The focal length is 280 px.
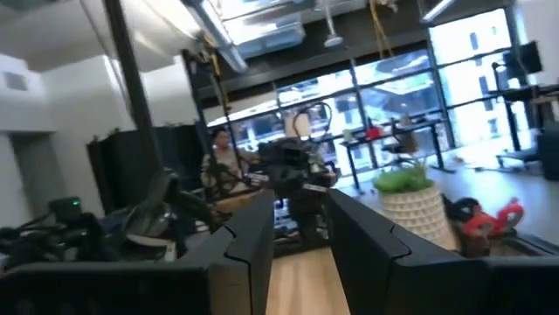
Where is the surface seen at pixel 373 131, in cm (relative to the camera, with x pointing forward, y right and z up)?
(418.2, 141.3, 36.6)

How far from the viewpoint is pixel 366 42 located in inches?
178.73

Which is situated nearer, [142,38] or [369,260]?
[369,260]

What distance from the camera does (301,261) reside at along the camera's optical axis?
69.2 cm

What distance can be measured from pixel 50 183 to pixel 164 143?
1.709 meters

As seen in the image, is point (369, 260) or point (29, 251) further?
point (29, 251)

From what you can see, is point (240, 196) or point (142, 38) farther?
point (142, 38)

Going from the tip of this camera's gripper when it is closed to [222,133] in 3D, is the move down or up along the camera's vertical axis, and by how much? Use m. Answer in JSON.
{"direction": "up", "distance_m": 0.279}

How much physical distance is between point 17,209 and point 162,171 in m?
4.090

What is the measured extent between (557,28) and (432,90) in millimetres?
1769

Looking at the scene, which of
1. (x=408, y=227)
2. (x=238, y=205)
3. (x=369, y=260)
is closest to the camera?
(x=369, y=260)

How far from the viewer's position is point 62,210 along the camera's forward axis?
28.35 inches

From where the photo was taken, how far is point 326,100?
4753mm

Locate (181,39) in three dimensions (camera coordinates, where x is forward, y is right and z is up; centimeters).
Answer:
(404.7, -138.6, 167.2)

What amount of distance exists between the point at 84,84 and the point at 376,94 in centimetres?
441.1

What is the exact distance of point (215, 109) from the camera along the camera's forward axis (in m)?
4.414

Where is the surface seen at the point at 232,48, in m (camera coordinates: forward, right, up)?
(3.873, -0.617, 1.476)

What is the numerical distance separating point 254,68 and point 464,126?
349.2 centimetres

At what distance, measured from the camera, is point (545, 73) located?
9.725 ft

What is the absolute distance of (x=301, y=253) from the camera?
2.422ft

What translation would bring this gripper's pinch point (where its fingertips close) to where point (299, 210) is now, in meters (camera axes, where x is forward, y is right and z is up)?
(0.635, 0.045, -0.123)

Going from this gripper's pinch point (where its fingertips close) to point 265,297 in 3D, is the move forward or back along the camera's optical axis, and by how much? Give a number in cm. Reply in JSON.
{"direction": "back", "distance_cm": 2.9}

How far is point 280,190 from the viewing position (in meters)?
0.562

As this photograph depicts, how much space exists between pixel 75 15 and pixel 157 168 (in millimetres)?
3818

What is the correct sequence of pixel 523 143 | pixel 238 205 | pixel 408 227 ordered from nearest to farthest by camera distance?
pixel 408 227, pixel 238 205, pixel 523 143

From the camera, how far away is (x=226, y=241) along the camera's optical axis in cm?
6.5

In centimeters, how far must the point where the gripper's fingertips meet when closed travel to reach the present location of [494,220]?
38.5
